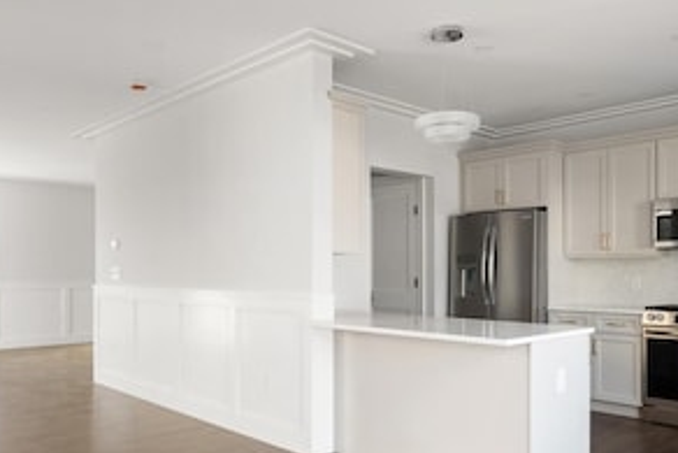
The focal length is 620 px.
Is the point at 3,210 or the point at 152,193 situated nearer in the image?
the point at 152,193

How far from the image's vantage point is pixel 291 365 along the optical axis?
13.8ft

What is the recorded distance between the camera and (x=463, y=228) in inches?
241

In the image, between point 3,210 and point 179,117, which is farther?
point 3,210

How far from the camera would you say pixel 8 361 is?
27.7 feet

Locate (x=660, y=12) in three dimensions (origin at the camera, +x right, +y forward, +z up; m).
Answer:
(1.86, 3.71, 1.21)

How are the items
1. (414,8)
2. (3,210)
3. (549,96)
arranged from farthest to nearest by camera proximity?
(3,210) > (549,96) > (414,8)

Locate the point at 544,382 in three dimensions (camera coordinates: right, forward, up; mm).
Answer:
(1053, 3116, -805)

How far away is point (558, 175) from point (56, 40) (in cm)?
416

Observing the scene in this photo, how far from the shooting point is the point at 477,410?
325cm

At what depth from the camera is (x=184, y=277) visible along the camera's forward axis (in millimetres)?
5332

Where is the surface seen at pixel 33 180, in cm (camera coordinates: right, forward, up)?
(-485, 1010, 69)

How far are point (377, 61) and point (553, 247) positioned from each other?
2405mm

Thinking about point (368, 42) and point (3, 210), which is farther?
point (3, 210)

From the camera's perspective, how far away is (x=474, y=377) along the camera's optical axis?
10.8 ft

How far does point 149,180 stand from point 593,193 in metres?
3.99

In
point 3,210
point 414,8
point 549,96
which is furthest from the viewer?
point 3,210

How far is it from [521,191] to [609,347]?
1.62m

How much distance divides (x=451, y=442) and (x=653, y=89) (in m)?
3.56

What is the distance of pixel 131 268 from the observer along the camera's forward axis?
619cm

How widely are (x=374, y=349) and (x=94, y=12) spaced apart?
102 inches

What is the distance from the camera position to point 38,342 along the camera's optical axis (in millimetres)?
10079

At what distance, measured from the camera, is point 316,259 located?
13.4ft
